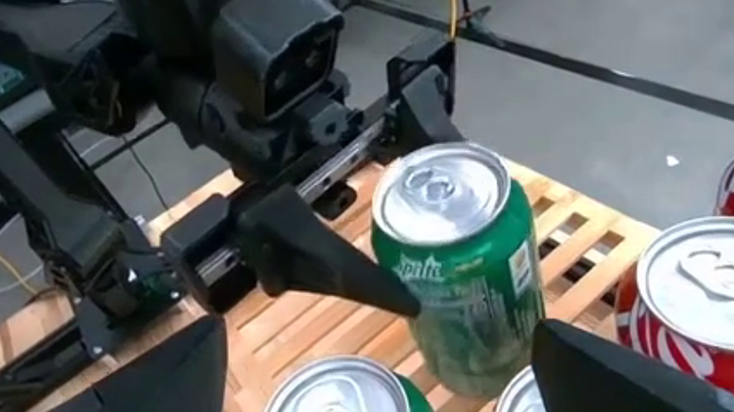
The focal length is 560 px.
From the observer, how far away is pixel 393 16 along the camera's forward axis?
3.004 meters

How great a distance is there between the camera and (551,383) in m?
0.098

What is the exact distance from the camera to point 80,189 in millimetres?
978

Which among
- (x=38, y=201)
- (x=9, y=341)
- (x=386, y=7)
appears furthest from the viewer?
(x=386, y=7)

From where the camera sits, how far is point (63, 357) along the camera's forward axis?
637 millimetres

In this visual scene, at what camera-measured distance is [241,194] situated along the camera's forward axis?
0.845 feet

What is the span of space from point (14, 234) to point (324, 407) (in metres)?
2.843

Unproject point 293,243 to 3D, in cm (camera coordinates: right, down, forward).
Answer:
(-3.1, 1.6, 23.7)

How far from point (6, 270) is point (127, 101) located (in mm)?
2478

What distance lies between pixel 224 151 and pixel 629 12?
99.38 inches

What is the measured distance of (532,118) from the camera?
82.31 inches

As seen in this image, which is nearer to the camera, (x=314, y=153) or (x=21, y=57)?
(x=314, y=153)

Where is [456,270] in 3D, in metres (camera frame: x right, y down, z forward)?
(0.033, 0.025, 0.212)

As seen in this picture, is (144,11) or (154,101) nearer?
(144,11)

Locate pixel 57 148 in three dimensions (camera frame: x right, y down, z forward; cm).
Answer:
(-53.1, -9.9, 94.3)

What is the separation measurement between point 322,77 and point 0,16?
225 mm

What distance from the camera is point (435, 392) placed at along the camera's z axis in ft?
1.056

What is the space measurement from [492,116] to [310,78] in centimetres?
198.3

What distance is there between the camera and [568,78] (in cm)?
219.8

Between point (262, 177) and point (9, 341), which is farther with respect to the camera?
point (9, 341)

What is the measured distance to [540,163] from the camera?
74.92 inches

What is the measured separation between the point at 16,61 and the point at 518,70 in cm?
219.6

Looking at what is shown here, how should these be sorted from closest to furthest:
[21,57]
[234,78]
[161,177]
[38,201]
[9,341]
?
[234,78] < [21,57] < [38,201] < [9,341] < [161,177]
